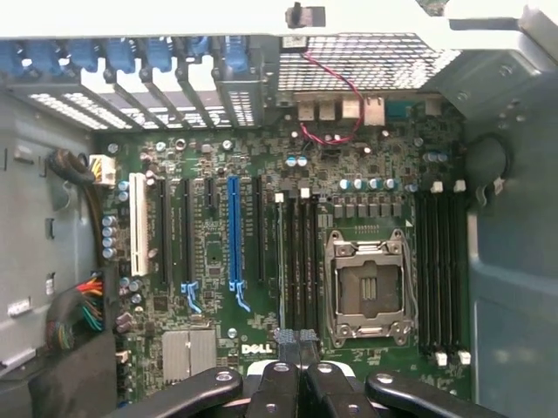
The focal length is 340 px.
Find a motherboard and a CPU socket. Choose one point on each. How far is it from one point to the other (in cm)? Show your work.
Motherboard: pixel (266, 231), depth ≈ 30.7 cm
CPU socket: pixel (364, 270), depth ≈ 30.6 cm
Offset across the image ≈ 9.4 cm
Depth offset = 30.7 - 30.6 = 0.1 cm
Distance = √(offset across the image² + depth offset²) = √(9.4² + 0.1²) = 9.4 cm
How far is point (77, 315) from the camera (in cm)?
25.5
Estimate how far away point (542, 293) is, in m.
0.23
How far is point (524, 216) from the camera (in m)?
0.25
